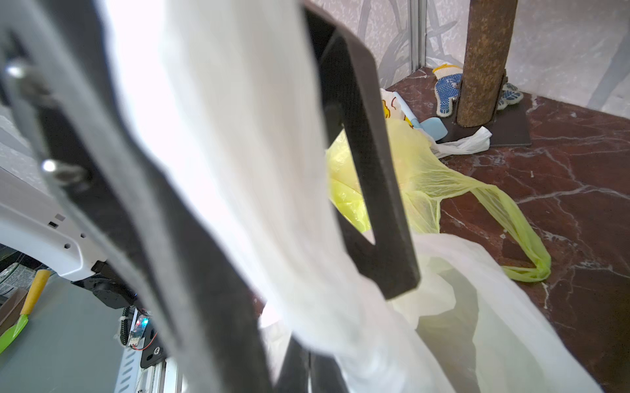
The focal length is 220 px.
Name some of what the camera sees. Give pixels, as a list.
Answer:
- knot (421,177)

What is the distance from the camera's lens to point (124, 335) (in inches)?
14.76

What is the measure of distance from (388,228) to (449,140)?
1.394ft

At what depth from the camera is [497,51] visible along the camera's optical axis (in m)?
0.32

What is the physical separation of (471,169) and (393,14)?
1.479ft

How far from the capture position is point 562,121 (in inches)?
13.91

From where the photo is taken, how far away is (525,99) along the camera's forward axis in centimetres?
40.9

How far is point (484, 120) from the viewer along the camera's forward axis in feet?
1.29

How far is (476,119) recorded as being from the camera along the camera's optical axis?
1.291 feet

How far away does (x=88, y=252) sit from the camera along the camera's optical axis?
28.6 cm

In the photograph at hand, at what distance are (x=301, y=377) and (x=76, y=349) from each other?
599 mm

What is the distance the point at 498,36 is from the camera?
0.31m

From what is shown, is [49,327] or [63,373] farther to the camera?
[49,327]

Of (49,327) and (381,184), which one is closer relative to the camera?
(381,184)

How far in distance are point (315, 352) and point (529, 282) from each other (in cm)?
30.5

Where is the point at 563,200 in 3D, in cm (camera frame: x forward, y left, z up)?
(28.4, -32.9, -0.3)

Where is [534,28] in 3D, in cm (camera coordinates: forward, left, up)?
(39.1, -40.2, 28.0)

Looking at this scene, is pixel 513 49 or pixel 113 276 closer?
pixel 113 276
